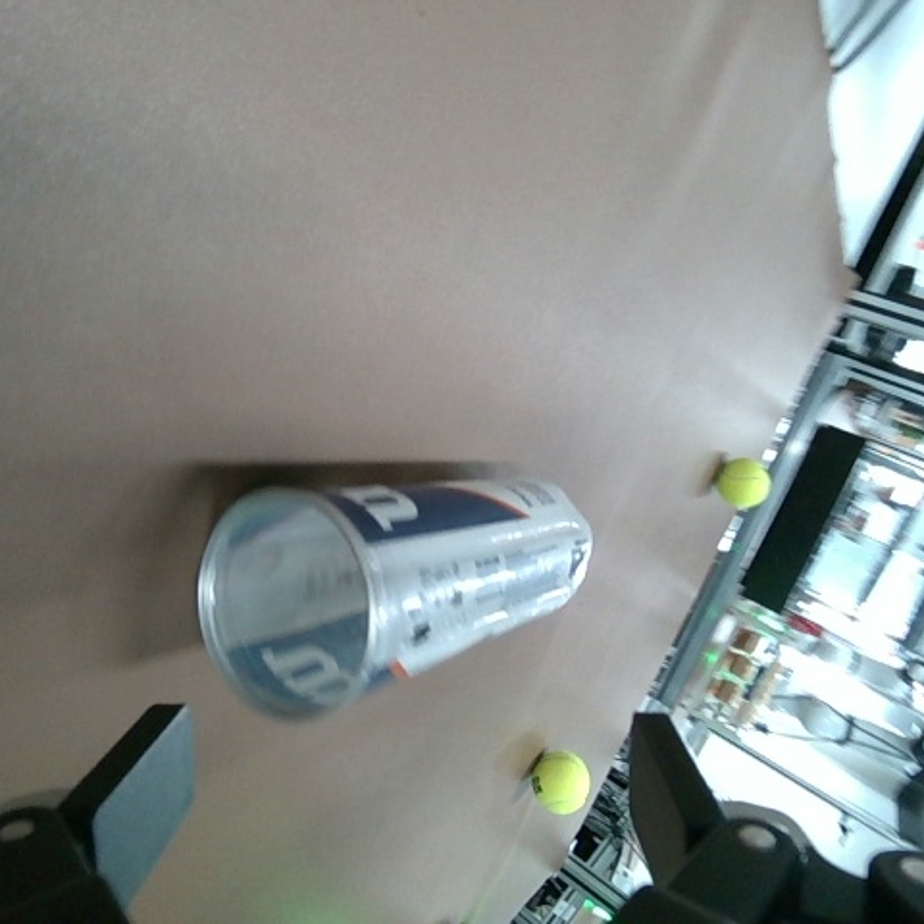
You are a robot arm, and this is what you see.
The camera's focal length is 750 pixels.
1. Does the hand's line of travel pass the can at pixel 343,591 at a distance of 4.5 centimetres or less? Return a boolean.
true
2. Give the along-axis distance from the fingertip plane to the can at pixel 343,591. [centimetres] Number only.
7.4
